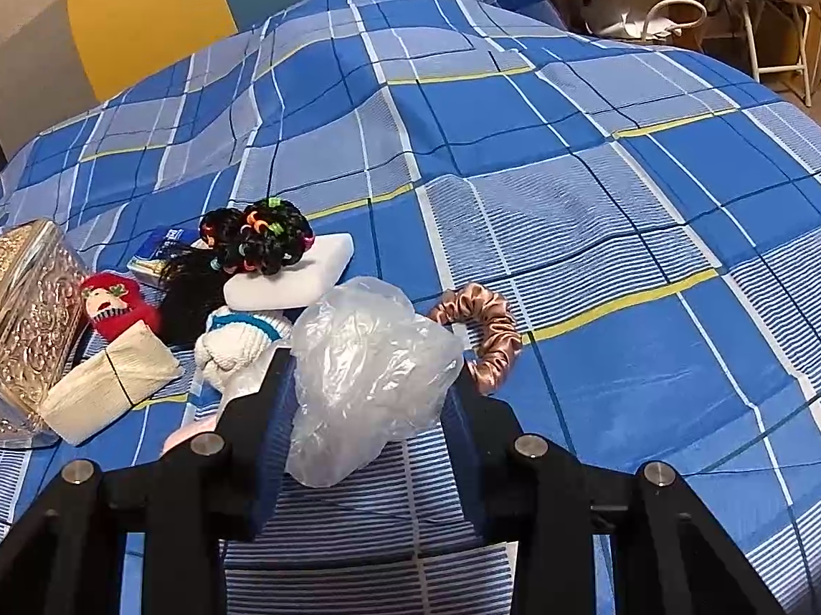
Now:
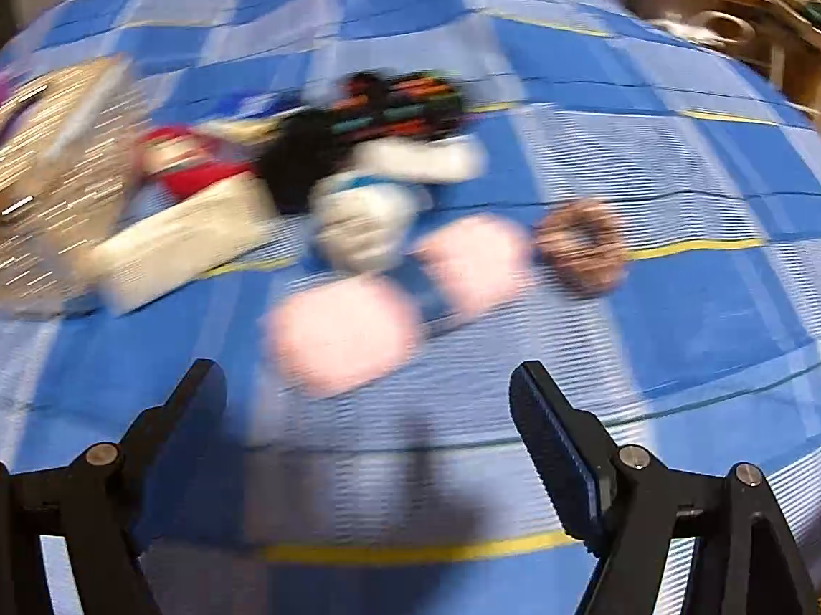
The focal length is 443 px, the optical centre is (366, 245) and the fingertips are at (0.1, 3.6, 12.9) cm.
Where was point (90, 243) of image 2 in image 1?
[39, 390]
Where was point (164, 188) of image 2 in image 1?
[98, 332]
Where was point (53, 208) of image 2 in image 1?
[2, 366]
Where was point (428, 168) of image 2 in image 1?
[281, 297]
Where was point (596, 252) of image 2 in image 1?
[481, 347]
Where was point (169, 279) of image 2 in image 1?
[109, 413]
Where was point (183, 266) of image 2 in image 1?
[116, 401]
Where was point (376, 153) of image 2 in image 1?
[229, 292]
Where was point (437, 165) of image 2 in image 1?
[290, 292]
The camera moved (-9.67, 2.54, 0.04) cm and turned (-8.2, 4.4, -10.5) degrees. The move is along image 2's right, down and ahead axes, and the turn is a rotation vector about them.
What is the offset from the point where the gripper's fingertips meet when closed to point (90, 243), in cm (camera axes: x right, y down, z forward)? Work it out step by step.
Same point in image 1: (39, 390)
Lens distortion: too large to triangulate
Depth ≈ 22.9 cm
Right of the camera ≈ -16.6 cm
Down from the camera ≈ -0.1 cm
Offset = (right, down, depth) − fingertips = (-16.6, -0.1, 22.9) − (0.1, 3.6, 12.9) = (-16.7, -3.7, 10.0) cm
Between the fingers? no
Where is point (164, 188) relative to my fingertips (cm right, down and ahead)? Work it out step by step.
Same point in image 1: (98, 332)
Lens distortion: too large to triangulate
Depth ≈ 28.6 cm
Right of the camera ≈ -14.1 cm
Down from the camera ≈ -4.0 cm
Offset = (right, down, depth) − fingertips = (-14.1, -4.0, 28.6) − (0.1, 3.6, 12.9) = (-14.2, -7.6, 15.7) cm
Between the fingers? no
